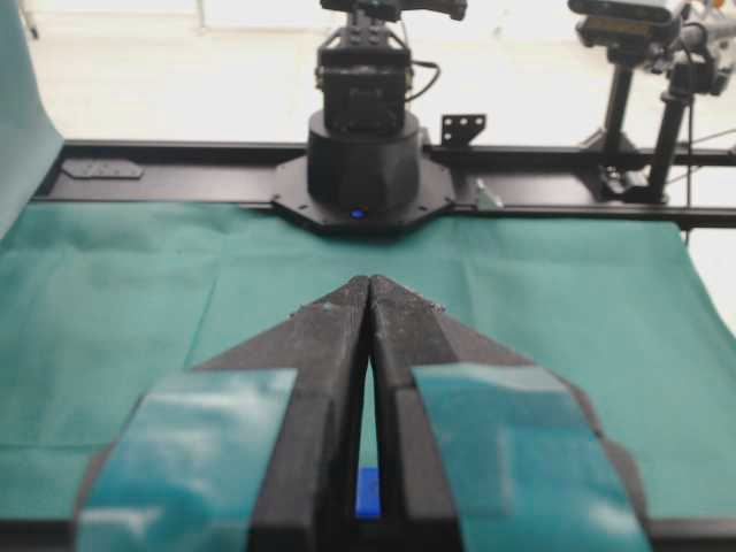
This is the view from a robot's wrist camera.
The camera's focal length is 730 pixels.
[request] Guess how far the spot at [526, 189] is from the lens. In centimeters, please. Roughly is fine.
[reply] It's about 85 cm away.
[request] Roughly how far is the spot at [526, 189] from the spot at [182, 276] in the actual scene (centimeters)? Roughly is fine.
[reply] 41 cm or so.
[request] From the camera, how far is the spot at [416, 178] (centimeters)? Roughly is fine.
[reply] Roughly 79 cm.
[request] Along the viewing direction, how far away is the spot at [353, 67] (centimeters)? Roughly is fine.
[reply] The camera is 74 cm from the spot at [353, 67].
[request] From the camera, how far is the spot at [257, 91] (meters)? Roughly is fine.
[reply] That's 3.01 m.
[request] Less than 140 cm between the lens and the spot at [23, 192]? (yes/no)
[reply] yes
